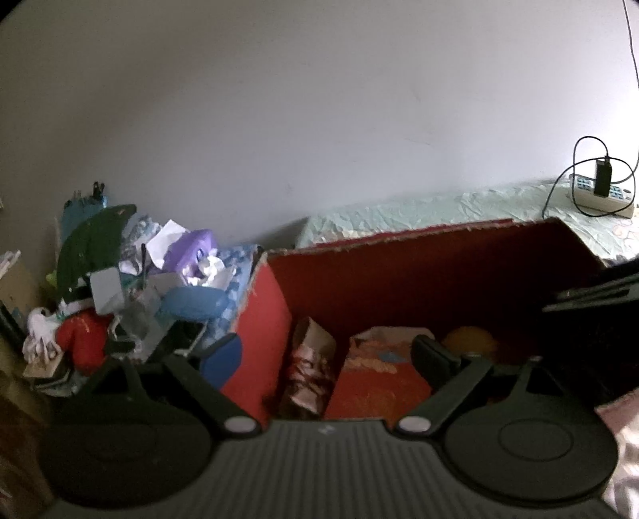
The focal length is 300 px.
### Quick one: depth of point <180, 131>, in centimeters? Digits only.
55.6

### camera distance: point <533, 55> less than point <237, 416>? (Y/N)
N.

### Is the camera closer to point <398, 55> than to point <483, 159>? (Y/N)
Y.

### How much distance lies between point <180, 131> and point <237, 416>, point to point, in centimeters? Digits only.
67.0

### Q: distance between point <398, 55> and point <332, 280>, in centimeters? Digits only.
44.9

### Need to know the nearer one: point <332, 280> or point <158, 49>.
point <332, 280>

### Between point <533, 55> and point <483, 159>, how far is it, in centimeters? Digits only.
27.4

